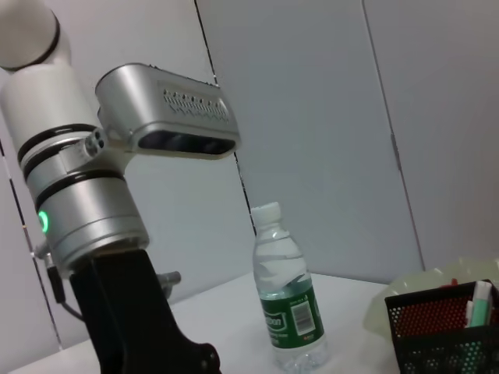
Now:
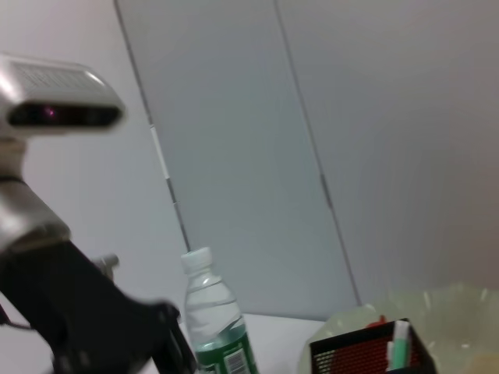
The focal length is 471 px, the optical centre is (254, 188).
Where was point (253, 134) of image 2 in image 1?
[323, 92]
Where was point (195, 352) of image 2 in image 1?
[262, 302]
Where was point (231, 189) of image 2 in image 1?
[295, 149]
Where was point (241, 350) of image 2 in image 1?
[307, 302]
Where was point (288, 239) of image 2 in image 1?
[353, 201]
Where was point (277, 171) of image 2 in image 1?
[345, 130]
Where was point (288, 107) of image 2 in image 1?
[362, 65]
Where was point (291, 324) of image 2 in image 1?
[350, 284]
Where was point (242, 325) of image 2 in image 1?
[309, 279]
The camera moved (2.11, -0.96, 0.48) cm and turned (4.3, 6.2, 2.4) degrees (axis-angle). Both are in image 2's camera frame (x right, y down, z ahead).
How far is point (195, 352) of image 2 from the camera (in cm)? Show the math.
Match in image 1: (262, 302)
Lens distortion: small
Corrected for the turn = (262, 302) rotated by (-4.3, -6.2, -2.4) degrees = (216, 341)
Disparity in x = 216 - 195 = 21 px
Pixels from centre = 216 - 254 = -38 px
Depth = (focal length * move right - pixels from centre * move ahead) / disparity = (471 * 2.11 - (-38) * 0.48) / 21 = (993.81 - (-18.24)) / 21 = 1012.05 / 21 = 48.2 cm
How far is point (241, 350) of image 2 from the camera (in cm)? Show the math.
Match in image 1: (307, 302)
Lens distortion: small
Corrected for the turn = (307, 302) rotated by (-4.3, -6.2, -2.4) degrees = (262, 338)
Disparity in x = 262 - 241 = 21 px
Pixels from centre = 262 - 254 = 8 px
Depth = (focal length * move right - pixels from centre * move ahead) / disparity = (471 * 2.11 - 8 * 0.48) / 21 = (993.81 - 3.84) / 21 = 989.97 / 21 = 47.1 cm
